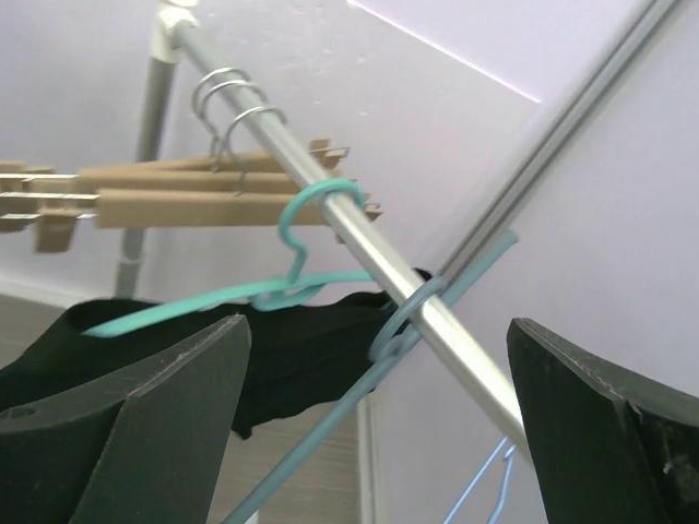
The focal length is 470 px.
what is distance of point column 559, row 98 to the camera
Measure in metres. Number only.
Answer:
0.582
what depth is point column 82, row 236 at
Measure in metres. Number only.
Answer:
0.716
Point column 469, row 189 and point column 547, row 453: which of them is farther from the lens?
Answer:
point column 469, row 189
